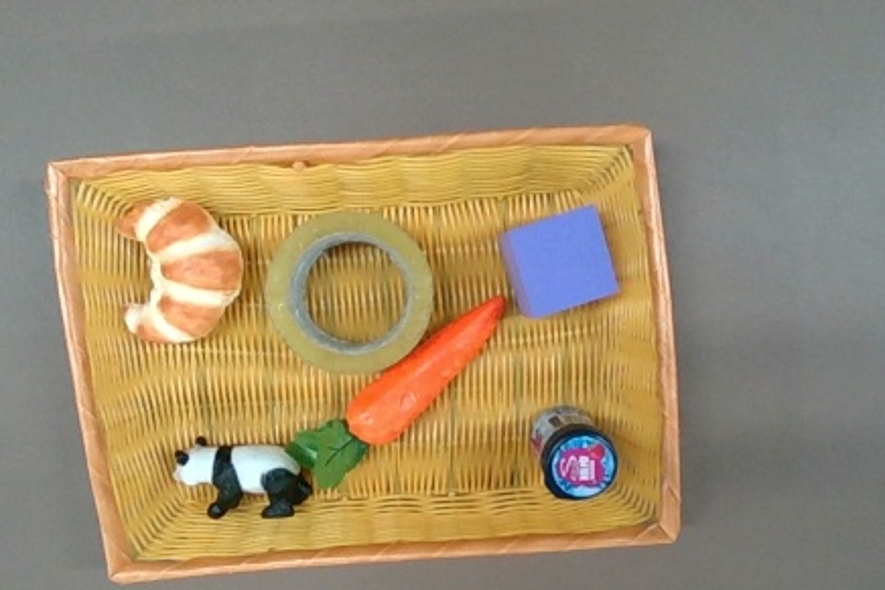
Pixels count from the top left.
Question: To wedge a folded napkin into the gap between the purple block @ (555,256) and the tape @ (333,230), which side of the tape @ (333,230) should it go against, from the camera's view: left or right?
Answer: right

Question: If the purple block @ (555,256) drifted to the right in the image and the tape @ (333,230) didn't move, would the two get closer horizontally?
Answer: no

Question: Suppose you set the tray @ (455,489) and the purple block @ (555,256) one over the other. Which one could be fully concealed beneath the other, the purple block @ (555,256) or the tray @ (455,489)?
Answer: the purple block

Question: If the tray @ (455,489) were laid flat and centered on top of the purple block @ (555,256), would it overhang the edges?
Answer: yes

